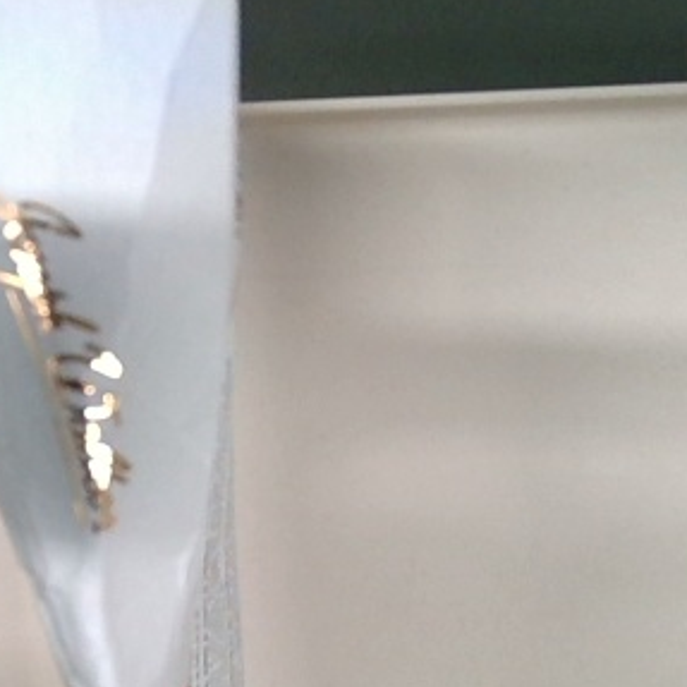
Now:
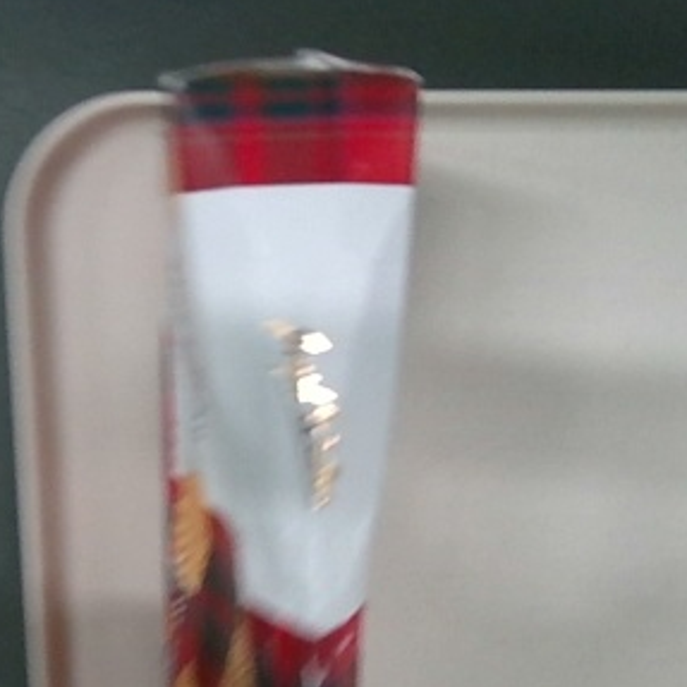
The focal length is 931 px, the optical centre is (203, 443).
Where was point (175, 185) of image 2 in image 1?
moved
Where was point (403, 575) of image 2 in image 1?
[294, 553]
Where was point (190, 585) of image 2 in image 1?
moved
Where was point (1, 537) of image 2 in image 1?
out of view
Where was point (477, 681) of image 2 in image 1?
[371, 648]
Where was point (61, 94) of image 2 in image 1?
out of view
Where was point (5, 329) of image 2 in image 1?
out of view
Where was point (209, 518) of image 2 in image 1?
moved
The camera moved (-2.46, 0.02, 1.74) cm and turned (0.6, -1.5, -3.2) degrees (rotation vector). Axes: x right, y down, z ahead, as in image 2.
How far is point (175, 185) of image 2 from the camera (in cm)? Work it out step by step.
In image 1: it moved, so can't triangulate
Depth ≈ 14.1 cm
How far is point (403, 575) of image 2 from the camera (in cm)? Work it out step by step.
In image 1: (294, 553)
Lens distortion: small
With the camera's turn undone = (294, 553) rotated by (-0.6, 1.5, 3.2) degrees = (312, 569)
Parallax in x = 312 - 403 = -91 px
Pixels from centre = 312 - 203 = 109 px
Depth = (focal length * move right - pixels from centre * move ahead) / parallax = (931 * (-2.46) - 109 * 1.74) / (-91) = (-2290.26 - 189.66) / (-91) = -2479.92 / (-91) = 27.3 cm
